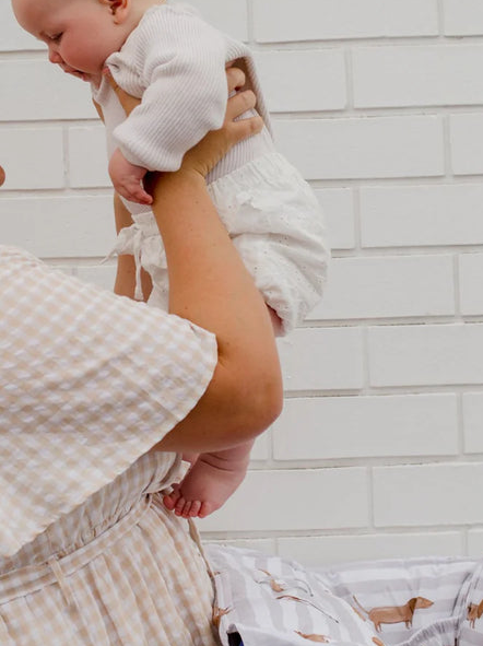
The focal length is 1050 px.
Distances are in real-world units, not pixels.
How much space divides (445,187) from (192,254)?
0.85 m

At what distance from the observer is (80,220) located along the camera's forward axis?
192 centimetres

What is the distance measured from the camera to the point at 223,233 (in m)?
1.27

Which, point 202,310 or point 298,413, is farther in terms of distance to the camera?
point 298,413

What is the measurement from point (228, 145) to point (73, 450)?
0.45 metres

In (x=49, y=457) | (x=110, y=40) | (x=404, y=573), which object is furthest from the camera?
(x=404, y=573)

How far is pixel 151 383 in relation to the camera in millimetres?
1165

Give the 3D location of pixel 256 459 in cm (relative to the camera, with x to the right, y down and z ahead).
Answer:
(3, 25, 197)

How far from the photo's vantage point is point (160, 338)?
3.81 ft

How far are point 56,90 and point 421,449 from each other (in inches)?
37.4

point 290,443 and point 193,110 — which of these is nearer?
point 193,110

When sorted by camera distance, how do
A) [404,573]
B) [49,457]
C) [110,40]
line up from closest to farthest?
[49,457] → [110,40] → [404,573]

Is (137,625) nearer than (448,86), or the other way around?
(137,625)

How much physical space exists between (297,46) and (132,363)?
97cm

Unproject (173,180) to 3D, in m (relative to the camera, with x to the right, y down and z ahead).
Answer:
(-0.09, -0.18, 1.30)

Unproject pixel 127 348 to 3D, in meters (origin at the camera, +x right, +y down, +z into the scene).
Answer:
(-0.13, 0.03, 1.16)

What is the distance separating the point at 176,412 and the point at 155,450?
121 mm

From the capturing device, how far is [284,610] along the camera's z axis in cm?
141

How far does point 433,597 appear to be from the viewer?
180 centimetres

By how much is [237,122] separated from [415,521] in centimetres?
94

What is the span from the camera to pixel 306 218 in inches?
56.2

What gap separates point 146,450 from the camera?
1193 mm

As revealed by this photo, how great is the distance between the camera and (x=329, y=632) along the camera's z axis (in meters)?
1.42
